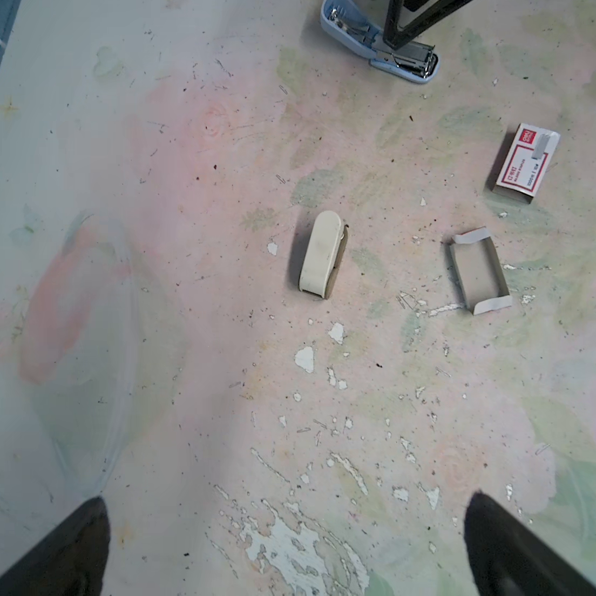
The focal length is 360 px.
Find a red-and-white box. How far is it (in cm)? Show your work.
Location: (521, 164)
Opposite edges: (515, 190), (541, 128)
Size in pixels = √((541 − 515)² + (190 − 128)²) = 67 px
Physical size ≈ 5.1 cm
Distance = focal length × physical size / size in pixels = 360 × 5.1 / 67 = 27.4 cm
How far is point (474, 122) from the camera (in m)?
0.312
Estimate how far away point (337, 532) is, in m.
0.299
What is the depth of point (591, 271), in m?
0.281
